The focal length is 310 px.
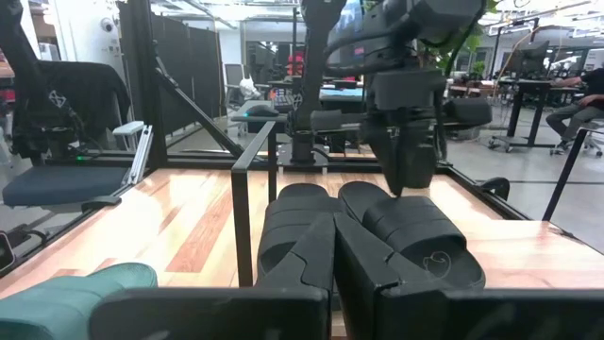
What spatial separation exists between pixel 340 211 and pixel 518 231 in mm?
263

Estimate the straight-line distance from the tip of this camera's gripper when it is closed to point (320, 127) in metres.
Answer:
0.236

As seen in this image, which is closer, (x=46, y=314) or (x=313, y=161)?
(x=46, y=314)

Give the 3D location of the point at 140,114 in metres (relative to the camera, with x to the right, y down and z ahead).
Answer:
(-0.385, -0.136, 0.722)

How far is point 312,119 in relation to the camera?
33.6 centimetres

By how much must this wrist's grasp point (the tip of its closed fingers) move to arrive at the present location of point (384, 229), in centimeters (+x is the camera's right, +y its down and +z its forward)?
(7.3, 4.0, 20.4)

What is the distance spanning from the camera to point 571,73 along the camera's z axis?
3780 millimetres

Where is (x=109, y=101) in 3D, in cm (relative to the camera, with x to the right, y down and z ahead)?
(-113.6, -41.4, 178.6)

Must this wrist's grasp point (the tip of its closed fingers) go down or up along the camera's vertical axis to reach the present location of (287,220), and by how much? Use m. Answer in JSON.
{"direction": "down", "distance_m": 0.030}

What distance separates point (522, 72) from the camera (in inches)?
137.13

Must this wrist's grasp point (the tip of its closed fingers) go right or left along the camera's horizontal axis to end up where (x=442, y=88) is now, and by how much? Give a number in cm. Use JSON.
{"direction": "right", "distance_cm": 12.0}

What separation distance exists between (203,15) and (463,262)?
4.477 m

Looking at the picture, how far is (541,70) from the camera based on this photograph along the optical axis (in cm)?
348.3

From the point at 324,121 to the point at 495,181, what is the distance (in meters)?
0.475

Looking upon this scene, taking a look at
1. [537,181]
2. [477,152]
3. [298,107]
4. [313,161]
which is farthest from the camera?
[477,152]

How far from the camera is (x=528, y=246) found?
37.3 cm

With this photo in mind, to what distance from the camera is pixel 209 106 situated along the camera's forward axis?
14.151 ft

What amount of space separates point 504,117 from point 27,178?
193.62 inches

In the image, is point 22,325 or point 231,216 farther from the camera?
point 231,216

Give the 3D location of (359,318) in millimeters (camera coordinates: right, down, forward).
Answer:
(14, 35, 74)

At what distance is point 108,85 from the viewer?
178.3 centimetres

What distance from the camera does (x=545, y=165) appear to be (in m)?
3.269

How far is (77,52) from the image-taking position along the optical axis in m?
3.520

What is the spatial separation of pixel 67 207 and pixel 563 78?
511.7cm

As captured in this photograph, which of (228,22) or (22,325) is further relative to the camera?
(228,22)

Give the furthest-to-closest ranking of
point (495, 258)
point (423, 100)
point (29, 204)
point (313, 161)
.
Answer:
point (29, 204)
point (313, 161)
point (495, 258)
point (423, 100)

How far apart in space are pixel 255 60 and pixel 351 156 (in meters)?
3.510
